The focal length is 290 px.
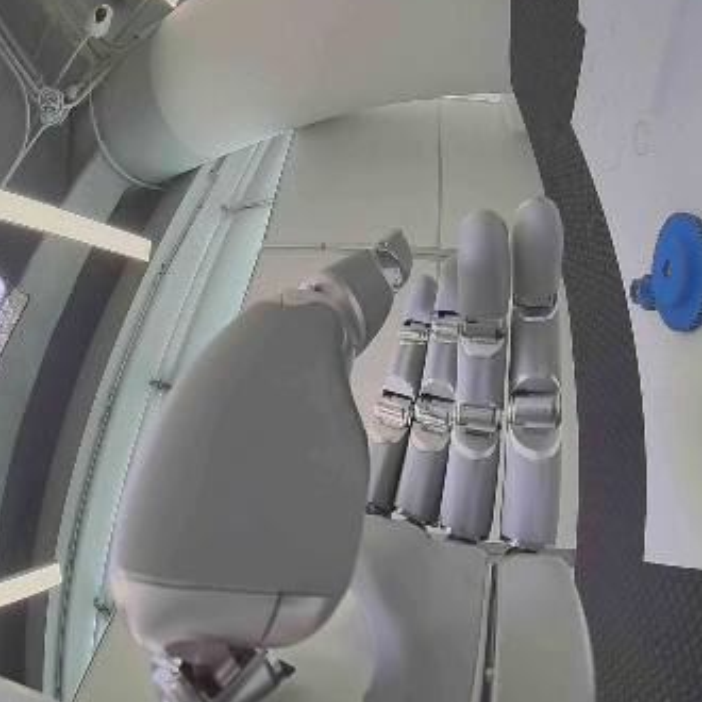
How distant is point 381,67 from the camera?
101.1cm

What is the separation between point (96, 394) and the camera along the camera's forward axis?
3.671 feet

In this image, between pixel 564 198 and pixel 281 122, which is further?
pixel 281 122

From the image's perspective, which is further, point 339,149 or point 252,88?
point 339,149

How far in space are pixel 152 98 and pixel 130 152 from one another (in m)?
0.384

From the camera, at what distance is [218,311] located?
1.615 meters

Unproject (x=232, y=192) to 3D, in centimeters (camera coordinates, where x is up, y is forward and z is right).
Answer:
(99.1, 201.9, -91.2)

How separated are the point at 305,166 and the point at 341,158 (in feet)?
0.737

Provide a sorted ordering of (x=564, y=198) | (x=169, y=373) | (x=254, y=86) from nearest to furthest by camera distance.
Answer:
(x=564, y=198)
(x=254, y=86)
(x=169, y=373)

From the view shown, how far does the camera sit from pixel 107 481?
1.133 m

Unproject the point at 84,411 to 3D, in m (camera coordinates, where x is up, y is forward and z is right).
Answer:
(-0.255, 1.093, -1.360)

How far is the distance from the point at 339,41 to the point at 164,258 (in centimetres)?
137.2

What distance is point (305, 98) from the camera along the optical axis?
118.8 cm

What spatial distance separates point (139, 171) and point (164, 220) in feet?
1.119

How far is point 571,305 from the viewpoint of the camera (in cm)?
32.6

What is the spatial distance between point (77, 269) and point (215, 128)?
1019mm

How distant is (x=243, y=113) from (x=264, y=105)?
0.132 metres

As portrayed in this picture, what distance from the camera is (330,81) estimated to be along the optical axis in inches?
43.40

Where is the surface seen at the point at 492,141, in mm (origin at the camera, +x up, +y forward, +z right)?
(874, 1278, 751)

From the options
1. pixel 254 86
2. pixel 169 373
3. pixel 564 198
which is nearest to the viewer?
pixel 564 198

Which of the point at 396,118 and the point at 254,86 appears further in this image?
the point at 396,118

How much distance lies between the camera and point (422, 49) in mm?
908

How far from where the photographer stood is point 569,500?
0.761 m
